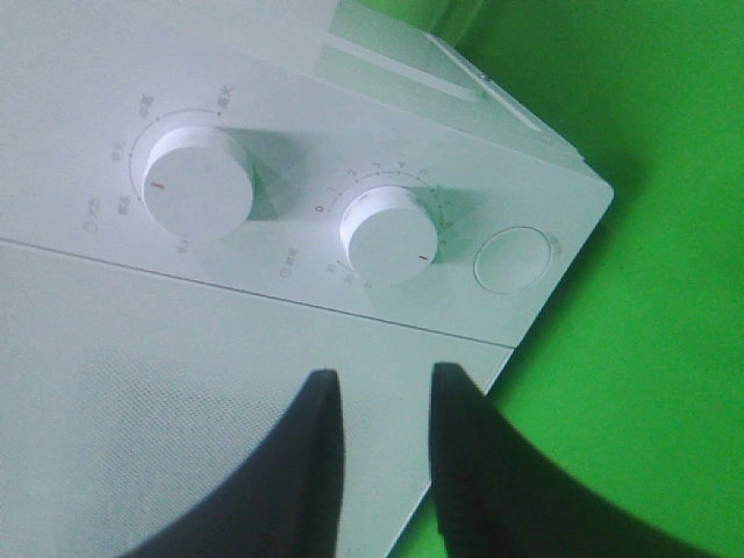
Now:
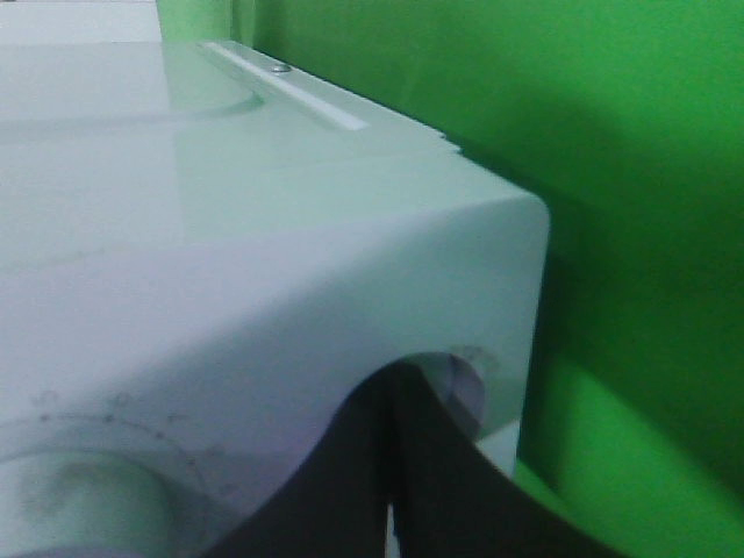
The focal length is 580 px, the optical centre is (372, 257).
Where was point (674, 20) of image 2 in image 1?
[692, 139]
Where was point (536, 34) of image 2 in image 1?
[637, 120]
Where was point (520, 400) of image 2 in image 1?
[560, 273]
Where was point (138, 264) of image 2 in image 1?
[474, 143]
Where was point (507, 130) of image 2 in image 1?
[604, 158]
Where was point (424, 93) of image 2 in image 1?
[566, 125]
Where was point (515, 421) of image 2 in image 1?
[553, 282]
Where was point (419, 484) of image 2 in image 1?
on the gripper
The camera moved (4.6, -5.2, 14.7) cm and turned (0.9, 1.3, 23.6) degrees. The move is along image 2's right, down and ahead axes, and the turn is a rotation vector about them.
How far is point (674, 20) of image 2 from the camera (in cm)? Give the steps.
In image 1: (692, 139)
Lens distortion: small
With the camera's turn undone = (692, 139) rotated by (-0.9, -1.3, -23.6) degrees = (603, 36)
Disparity in x = 603 - 674 = -71 px
Pixels from centre = 603 - 372 = 231 px
Depth = (focal length * move right - pixels from centre * move ahead) / disparity = (580 * 4.6 - 231 * 14.7) / (-71) = (2668 - 3395.7) / (-71) = -727.7 / (-71) = 10.2 cm
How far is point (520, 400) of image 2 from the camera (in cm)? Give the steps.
In image 1: (560, 273)
Lens distortion: small
With the camera's turn undone = (560, 273) rotated by (-0.9, -1.3, -23.6) degrees = (538, 208)
Disparity in y = 208 - 400 = -192 px
Pixels from centre = 208 - 257 = -49 px
Depth = (focal length * move down - pixels from centre * move ahead) / disparity = (580 * (-5.2) - (-49) * 14.7) / (-192) = (-3016 - (-720.3)) / (-192) = -2295.7 / (-192) = 12.0 cm
